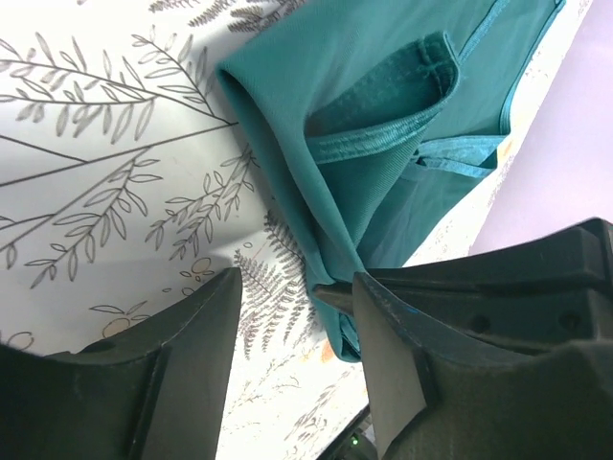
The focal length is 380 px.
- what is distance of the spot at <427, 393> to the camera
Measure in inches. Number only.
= 2.6
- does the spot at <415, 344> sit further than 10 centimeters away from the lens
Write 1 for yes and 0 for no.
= 0
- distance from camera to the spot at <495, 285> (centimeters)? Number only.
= 16.2
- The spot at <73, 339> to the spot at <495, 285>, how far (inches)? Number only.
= 6.3
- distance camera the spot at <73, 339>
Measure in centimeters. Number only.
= 10.8
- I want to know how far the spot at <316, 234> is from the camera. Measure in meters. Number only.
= 0.162
